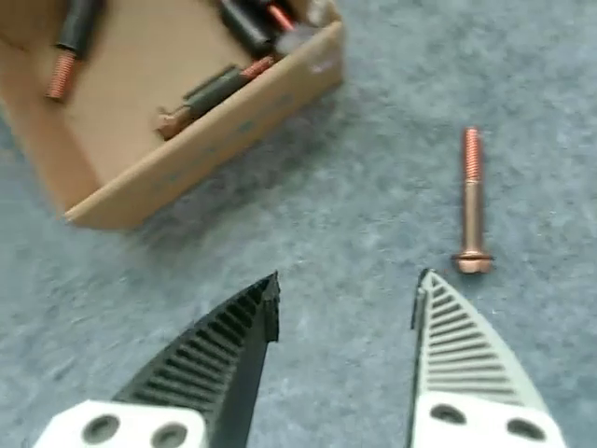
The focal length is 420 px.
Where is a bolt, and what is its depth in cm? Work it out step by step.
Position in the image: (471, 200)
Edge pixels: (462, 151), (474, 273)
Span in the image = √((474 - 462)² + (273 - 151)²) = 123 px
Actual span ≈ 6.3 cm
Depth = focal length × actual span / span in the image = 420 × 6.3 / 123 = 21.5 cm
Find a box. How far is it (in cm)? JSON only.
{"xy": [201, 149], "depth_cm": 20.3}
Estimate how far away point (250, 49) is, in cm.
23.4
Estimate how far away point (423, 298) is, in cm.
11.4
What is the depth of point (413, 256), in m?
0.217
